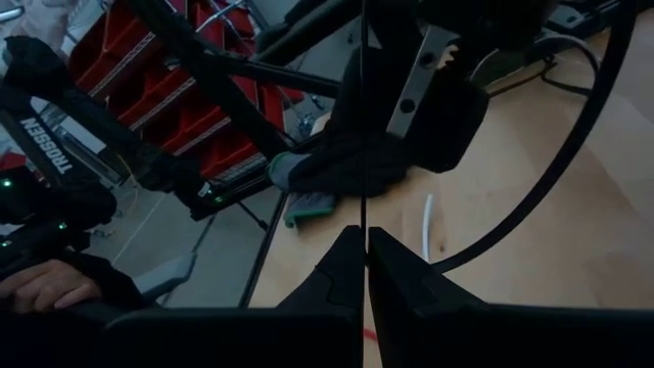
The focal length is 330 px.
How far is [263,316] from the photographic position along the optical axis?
35 millimetres

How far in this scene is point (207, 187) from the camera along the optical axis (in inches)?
27.76

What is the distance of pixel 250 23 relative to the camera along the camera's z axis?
2.692m

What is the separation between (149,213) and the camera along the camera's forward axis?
376.6 centimetres

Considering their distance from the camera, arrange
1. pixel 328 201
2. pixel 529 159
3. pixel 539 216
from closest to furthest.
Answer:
1. pixel 539 216
2. pixel 529 159
3. pixel 328 201

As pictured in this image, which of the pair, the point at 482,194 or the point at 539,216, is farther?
the point at 482,194

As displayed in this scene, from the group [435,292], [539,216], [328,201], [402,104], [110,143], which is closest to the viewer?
[435,292]

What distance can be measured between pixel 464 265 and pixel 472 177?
10.3cm

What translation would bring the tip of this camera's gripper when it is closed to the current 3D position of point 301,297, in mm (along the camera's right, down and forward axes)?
(-16, 3, -47)

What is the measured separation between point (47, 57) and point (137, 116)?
79.40 inches

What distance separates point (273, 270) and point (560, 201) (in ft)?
1.049

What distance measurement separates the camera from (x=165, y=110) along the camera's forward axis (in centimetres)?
232.7

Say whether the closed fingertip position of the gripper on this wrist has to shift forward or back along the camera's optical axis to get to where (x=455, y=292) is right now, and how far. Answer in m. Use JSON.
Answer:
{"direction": "back", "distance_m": 0.045}

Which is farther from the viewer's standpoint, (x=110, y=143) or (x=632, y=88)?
(x=110, y=143)

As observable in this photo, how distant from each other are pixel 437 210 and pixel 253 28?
9.229 feet

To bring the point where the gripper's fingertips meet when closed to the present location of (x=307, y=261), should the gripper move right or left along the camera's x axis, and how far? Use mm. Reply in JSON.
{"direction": "left", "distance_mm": 39}

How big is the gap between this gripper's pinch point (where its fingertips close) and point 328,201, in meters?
0.325

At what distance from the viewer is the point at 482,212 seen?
0.300 meters

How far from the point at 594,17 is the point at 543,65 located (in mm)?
68

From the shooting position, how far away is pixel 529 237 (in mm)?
256

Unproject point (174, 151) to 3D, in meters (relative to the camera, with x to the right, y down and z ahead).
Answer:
(-1.166, -0.237, 2.459)

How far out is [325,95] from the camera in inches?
19.19

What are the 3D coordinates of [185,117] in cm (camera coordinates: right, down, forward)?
(-103.7, -47.5, 235.8)

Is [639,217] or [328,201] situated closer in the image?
[639,217]

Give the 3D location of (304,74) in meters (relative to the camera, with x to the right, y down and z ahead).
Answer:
(-0.039, -0.159, 0.481)

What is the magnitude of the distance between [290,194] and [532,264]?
323 millimetres

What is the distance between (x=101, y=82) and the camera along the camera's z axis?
217.7cm
